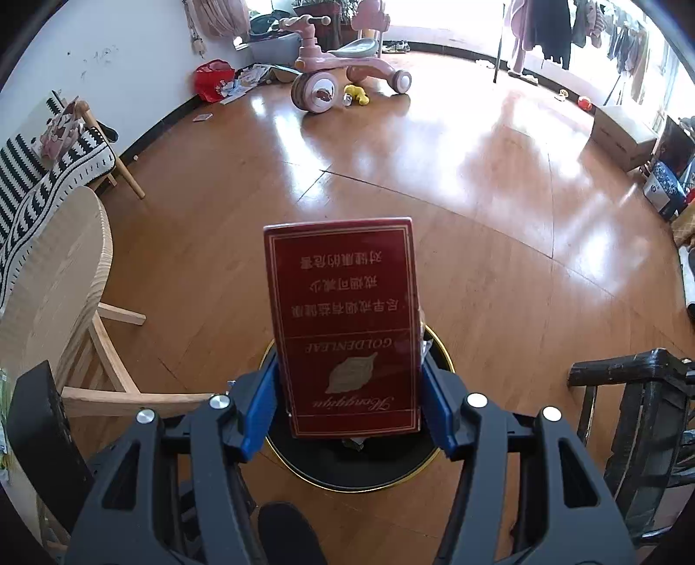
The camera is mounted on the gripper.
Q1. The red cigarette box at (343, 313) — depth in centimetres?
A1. 9.5 cm

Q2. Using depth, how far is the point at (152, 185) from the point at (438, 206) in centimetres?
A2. 136.2 cm

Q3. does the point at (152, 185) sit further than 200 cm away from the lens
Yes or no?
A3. no

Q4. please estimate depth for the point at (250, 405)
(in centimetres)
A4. 7.4 cm

